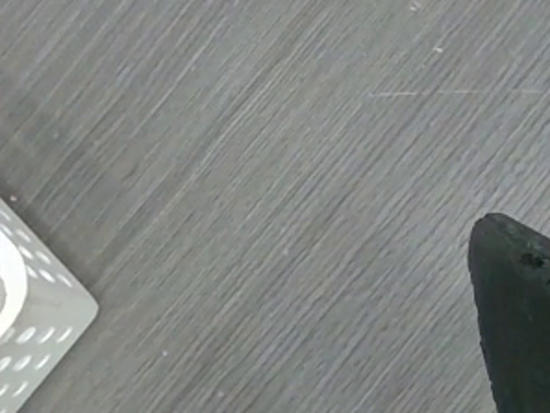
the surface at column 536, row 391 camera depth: 11.7 centimeters
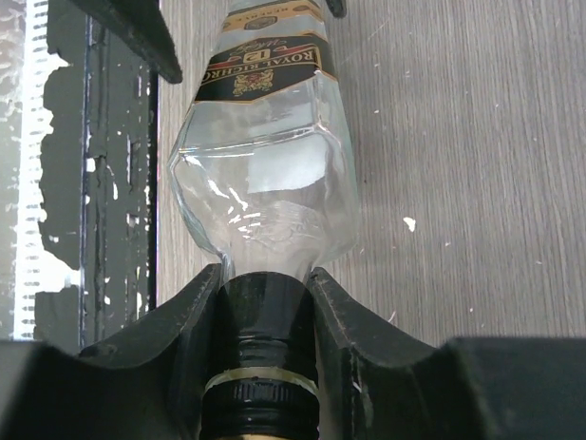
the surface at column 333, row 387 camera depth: 9.0 centimeters
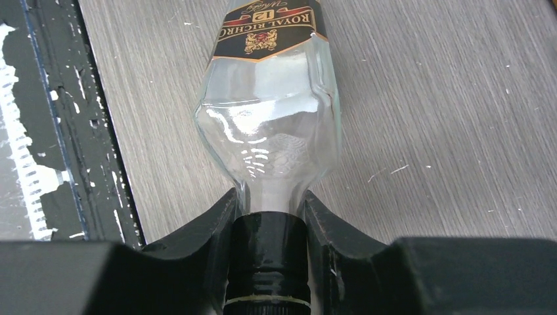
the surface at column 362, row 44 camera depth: 26.4 centimeters
